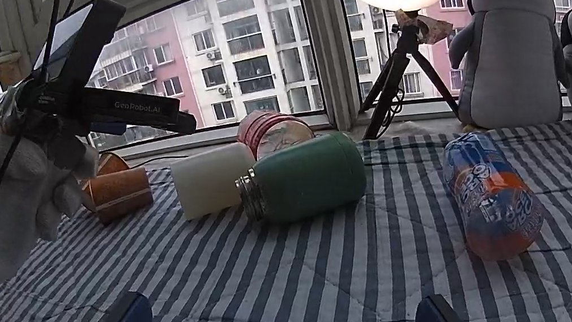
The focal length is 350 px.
Estimate the green flask's real width, not how big it looks in the image.
Roughly 0.072 m.
What length does the green flask have?
It's 0.126 m long.
Which one is more in the foreground, the tripod or the green flask?
The green flask is nearer the lens.
distance the tripod seen at <385, 90> and the green flask seen at <313, 177>
Somewhere around 0.231 m.
